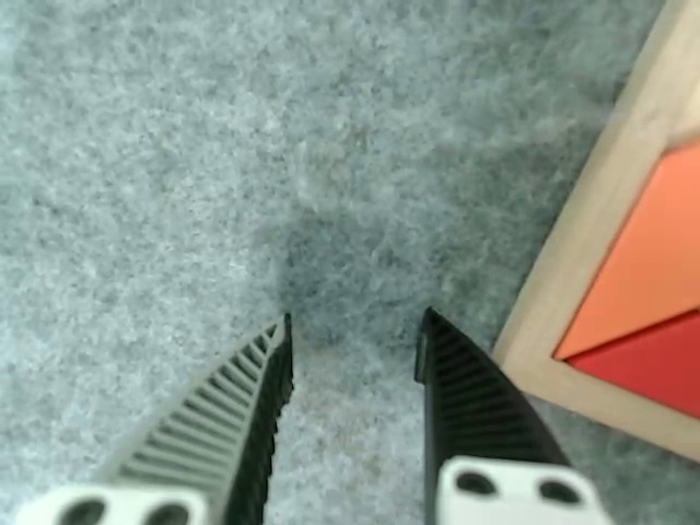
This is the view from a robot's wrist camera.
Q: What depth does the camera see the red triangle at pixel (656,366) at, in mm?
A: Approx. 103 mm
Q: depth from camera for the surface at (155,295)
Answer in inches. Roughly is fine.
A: Approx. 5 in
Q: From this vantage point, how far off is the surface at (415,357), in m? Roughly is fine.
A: Approx. 0.11 m
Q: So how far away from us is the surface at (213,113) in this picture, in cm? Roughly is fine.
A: Approx. 11 cm
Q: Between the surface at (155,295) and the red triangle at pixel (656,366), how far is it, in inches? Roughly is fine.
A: Approx. 4 in
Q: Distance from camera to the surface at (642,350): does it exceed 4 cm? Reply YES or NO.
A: YES
